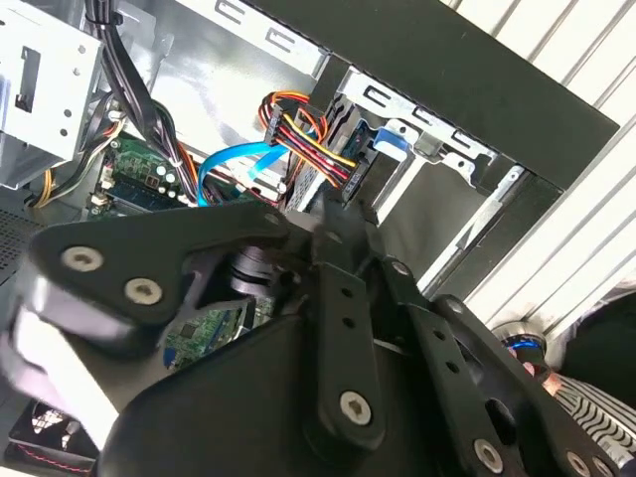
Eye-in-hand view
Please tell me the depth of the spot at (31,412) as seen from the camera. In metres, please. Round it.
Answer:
Approximately 0.33 metres.
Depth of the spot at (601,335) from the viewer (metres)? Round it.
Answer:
Approximately 0.74 metres.
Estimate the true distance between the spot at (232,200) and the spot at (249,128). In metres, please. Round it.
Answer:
Approximately 0.08 metres.
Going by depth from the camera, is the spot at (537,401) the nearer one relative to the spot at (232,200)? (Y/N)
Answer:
Y.
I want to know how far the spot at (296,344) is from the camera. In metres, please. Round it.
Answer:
Approximately 0.08 metres.
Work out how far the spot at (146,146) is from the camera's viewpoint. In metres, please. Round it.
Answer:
Approximately 0.34 metres.
